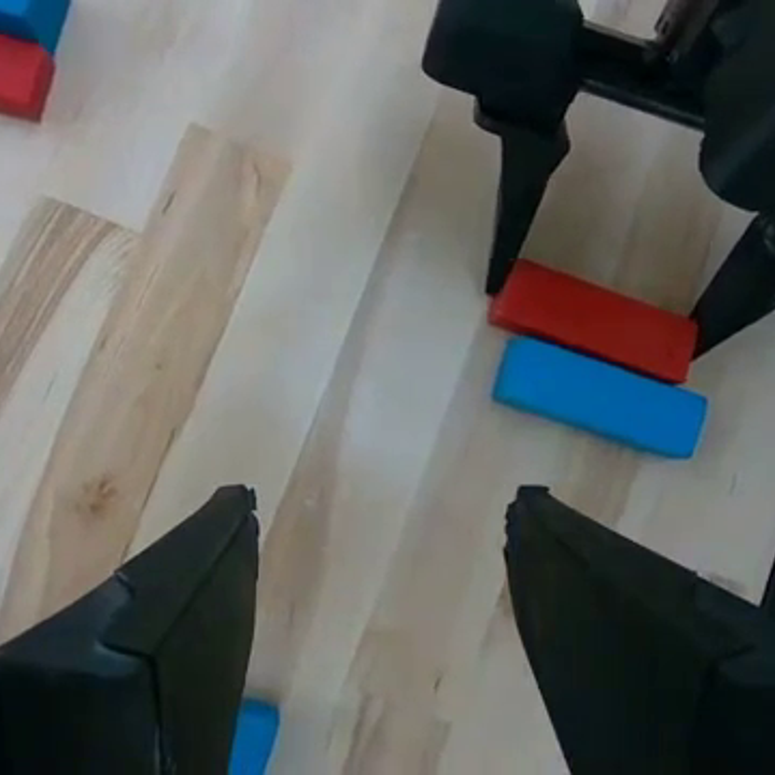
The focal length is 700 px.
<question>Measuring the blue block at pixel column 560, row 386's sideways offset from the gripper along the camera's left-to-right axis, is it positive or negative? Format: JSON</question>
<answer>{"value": "positive"}</answer>
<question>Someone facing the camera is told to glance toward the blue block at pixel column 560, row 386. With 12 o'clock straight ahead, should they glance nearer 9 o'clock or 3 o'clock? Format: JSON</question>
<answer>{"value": "9 o'clock"}</answer>
